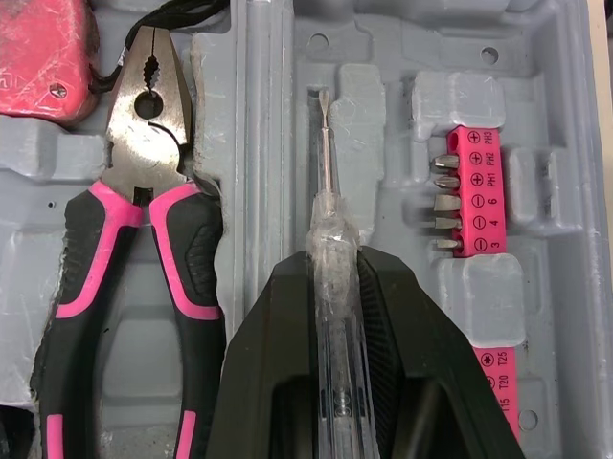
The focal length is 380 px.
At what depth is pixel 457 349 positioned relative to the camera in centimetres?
6.3

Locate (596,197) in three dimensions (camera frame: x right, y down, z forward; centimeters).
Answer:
(9.8, -1.1, 12.4)

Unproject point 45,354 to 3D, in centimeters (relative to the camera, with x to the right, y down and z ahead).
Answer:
(-7.6, 3.6, 10.9)

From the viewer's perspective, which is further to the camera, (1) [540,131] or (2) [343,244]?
(1) [540,131]

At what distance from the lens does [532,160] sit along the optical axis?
130 mm

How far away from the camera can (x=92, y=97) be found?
4.80 inches

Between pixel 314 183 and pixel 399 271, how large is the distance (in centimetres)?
5.4

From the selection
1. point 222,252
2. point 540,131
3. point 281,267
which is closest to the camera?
point 281,267

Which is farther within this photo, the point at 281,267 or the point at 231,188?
the point at 231,188

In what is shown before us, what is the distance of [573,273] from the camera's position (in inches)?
5.07

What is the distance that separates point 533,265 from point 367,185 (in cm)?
7.4

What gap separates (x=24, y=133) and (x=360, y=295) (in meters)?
0.111

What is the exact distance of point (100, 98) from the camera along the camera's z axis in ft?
0.414

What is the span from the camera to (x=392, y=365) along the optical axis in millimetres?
63

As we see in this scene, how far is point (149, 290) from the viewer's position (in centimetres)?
12.2

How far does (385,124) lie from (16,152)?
119 millimetres

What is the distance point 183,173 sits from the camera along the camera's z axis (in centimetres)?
12.1

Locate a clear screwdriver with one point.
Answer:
(329, 224)
